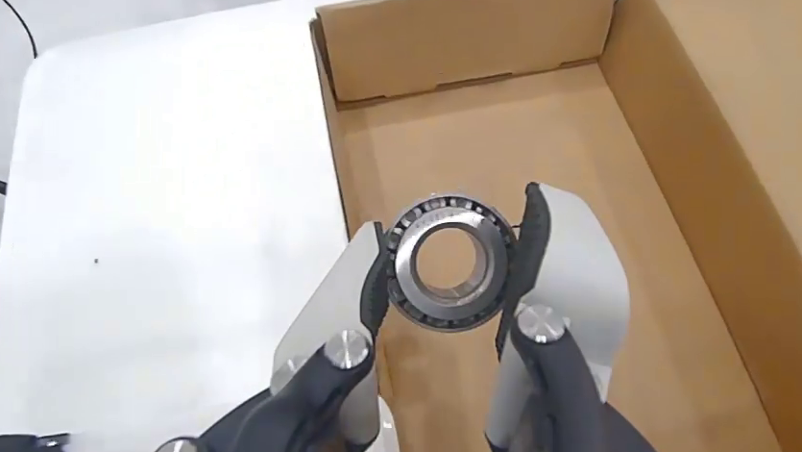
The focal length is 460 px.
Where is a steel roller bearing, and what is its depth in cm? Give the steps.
Pixel: (457, 308)
Opposite edges: (432, 328), (460, 194)
Size in pixels = √((460 − 432)² + (328 − 194)²) = 137 px
Real size ≈ 3.7 cm
Depth = focal length × real size ÷ size in pixels = 460 × 3.7 ÷ 137 = 12.4 cm
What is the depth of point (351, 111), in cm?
31.9
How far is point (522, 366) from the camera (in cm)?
8.6
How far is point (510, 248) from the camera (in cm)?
12.2
